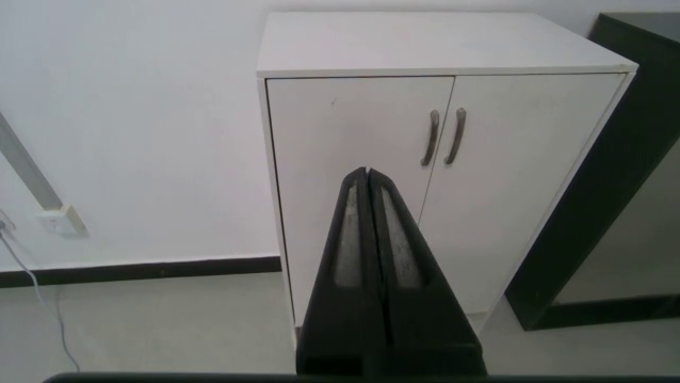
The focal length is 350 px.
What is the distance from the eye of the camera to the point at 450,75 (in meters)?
0.482

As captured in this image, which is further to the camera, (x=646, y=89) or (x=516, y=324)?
(x=516, y=324)

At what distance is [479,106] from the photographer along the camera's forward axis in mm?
518

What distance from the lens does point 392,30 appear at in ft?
1.945

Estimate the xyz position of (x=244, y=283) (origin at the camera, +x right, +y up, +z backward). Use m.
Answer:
(-0.312, -0.299, -1.134)

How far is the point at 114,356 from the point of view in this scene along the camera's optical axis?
3.184 feet

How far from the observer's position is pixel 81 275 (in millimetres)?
1088

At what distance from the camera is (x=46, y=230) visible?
3.171 ft

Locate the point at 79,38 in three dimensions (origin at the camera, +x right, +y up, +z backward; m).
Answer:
(-0.502, 0.294, -0.673)

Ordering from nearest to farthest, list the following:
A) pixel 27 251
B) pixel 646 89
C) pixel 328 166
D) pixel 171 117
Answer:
pixel 328 166, pixel 646 89, pixel 171 117, pixel 27 251

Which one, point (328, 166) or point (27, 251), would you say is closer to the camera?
point (328, 166)

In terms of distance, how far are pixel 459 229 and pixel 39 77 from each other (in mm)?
906

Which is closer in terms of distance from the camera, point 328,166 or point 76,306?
point 328,166

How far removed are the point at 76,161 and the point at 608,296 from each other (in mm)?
1460

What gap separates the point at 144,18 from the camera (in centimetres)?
66.3

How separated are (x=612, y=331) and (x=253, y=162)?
120.2 cm

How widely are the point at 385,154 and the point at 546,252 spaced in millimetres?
662

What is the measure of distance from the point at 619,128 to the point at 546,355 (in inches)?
27.13

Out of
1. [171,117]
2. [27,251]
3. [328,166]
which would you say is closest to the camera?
[328,166]

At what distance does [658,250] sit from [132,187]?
4.381ft

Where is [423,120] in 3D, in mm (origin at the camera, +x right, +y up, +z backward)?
(123, 105, -519)

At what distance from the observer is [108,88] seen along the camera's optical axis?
736 millimetres

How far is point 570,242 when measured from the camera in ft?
2.804
